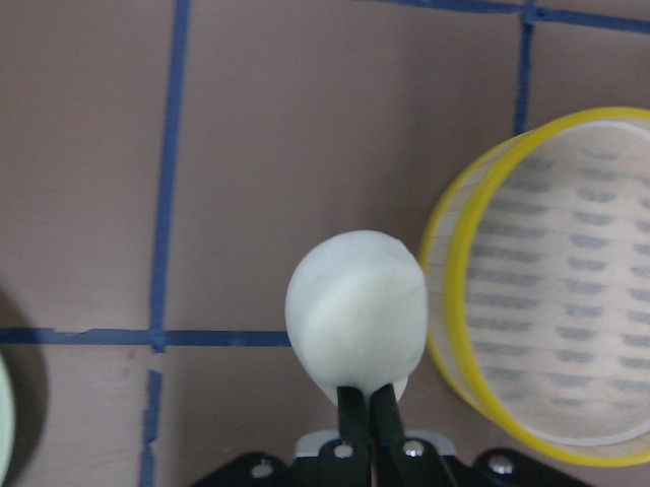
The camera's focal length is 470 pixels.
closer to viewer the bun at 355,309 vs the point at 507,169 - The bun at 355,309.
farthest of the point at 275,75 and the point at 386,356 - The point at 275,75.
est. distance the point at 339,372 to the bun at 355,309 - 2.3 cm.
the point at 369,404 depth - 16.6 cm.
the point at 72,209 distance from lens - 30.5 cm.
